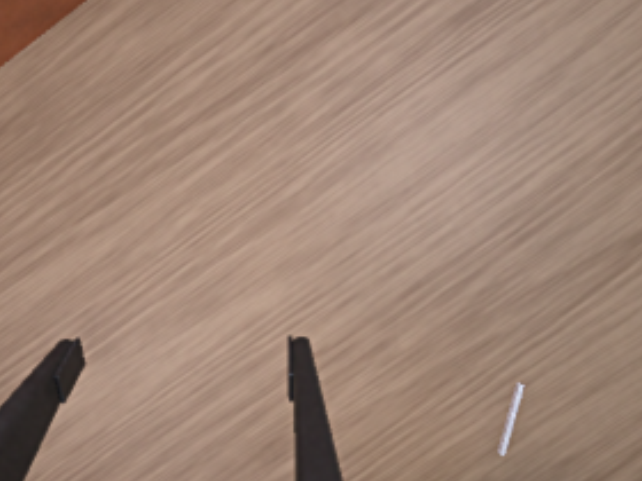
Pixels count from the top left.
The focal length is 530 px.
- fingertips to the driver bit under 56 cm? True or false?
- True.
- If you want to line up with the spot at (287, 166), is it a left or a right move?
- Right.
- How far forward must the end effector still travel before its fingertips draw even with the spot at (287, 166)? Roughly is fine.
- 21 cm.
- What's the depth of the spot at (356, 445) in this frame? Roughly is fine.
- 35 cm.
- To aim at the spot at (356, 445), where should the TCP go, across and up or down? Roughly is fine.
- 8 cm right and 17 cm down.
